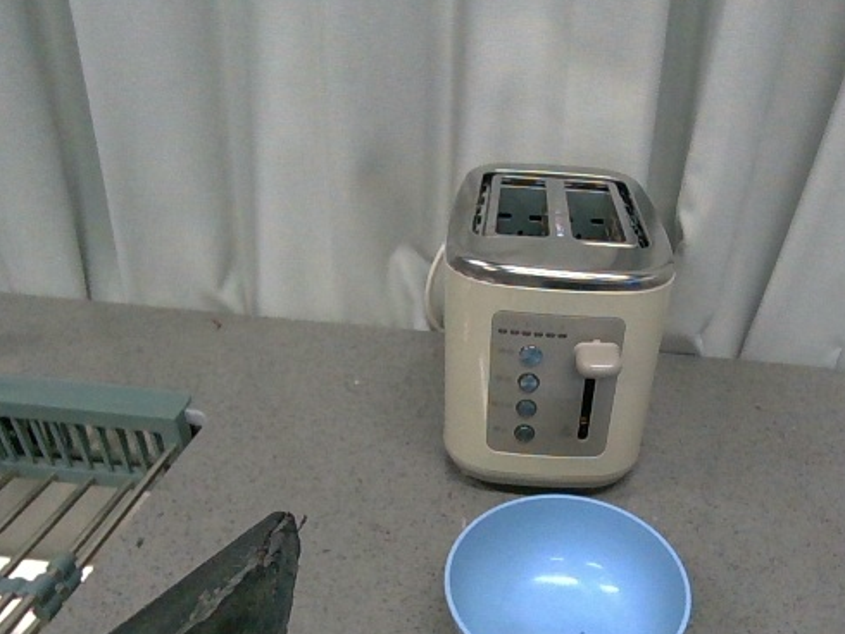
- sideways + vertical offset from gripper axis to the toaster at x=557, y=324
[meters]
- right by 0.018 meters, then down by 0.101 meters
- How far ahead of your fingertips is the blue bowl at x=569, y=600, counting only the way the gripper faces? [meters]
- 0.236 meters
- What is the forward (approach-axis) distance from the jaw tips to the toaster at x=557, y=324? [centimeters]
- 31.9 centimeters
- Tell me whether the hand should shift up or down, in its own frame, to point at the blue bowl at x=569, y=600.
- down
